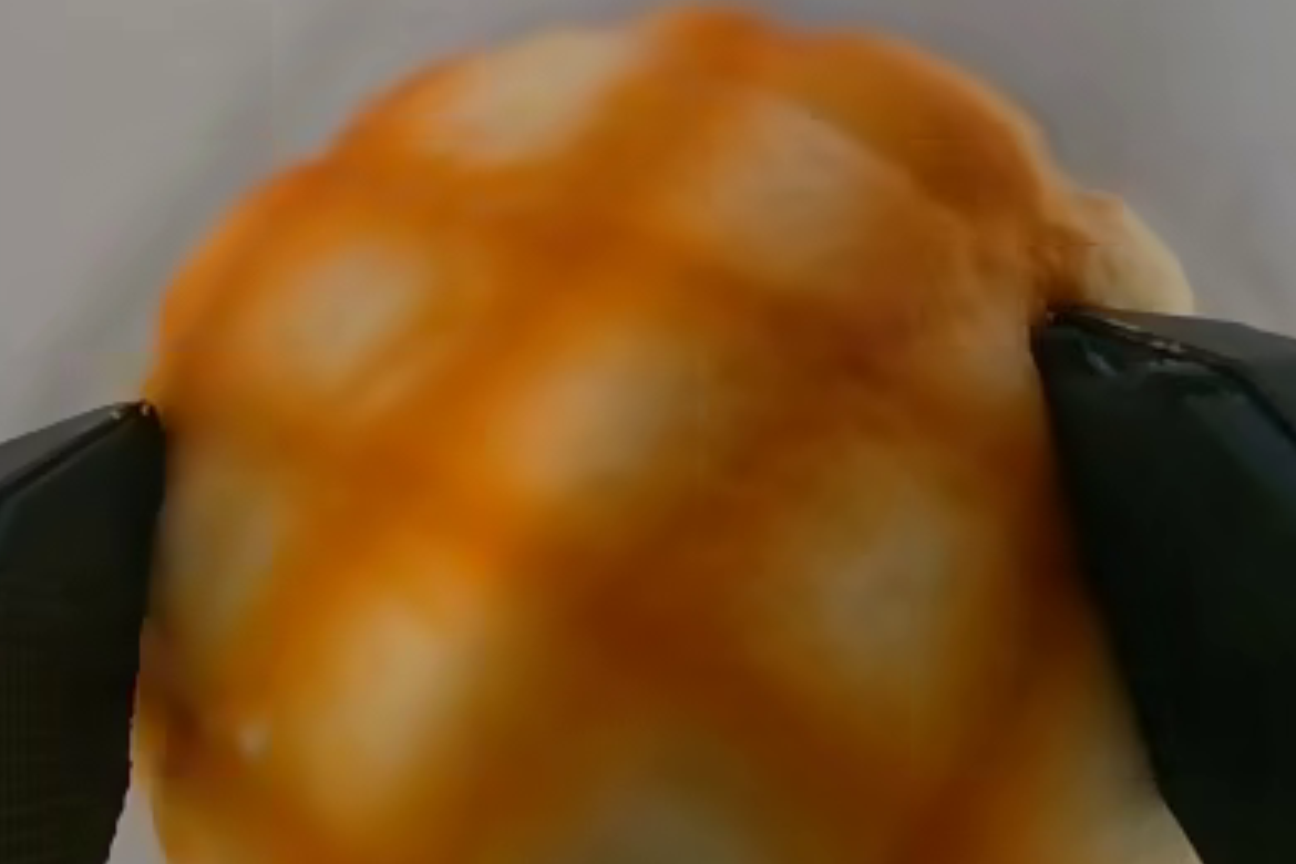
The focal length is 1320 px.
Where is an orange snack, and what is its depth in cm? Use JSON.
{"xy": [629, 672], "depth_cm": 7.3}
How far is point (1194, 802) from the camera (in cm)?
7.5
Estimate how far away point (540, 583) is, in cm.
7.5
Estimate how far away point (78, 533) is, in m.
0.084
